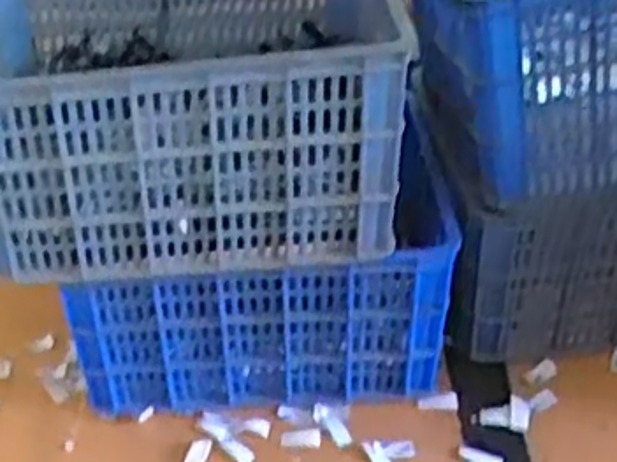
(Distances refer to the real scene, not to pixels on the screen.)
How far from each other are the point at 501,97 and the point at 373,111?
0.14m

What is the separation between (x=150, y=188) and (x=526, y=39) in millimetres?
433

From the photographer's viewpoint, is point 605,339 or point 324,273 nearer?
point 324,273

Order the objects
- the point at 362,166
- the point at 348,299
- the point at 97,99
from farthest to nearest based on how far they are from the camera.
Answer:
the point at 348,299 > the point at 362,166 > the point at 97,99

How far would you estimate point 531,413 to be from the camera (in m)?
1.25

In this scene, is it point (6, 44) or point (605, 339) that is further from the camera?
point (605, 339)

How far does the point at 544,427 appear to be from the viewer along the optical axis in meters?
1.24

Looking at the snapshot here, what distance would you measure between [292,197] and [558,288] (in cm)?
39.1

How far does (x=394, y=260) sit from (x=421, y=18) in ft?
1.07

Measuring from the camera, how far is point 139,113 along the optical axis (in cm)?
95.2

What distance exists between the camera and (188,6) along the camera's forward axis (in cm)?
122.3

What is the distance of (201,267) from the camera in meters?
1.08

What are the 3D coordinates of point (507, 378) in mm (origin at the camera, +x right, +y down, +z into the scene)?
(247, 187, 1306)

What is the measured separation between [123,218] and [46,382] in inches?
14.65

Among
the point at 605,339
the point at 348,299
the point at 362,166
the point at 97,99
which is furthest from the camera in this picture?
the point at 605,339

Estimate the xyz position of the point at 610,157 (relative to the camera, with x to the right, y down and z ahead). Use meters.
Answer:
(0.327, -0.081, 1.154)

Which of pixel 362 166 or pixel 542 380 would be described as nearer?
pixel 362 166

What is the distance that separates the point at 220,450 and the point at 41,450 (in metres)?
0.22

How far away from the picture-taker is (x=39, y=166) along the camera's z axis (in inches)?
37.80

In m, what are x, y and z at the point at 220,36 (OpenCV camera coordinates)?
(-0.104, -0.231, 1.182)

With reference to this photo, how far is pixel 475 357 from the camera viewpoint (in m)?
1.31

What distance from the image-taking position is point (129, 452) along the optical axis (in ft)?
3.93

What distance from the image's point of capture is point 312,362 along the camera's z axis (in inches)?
48.07
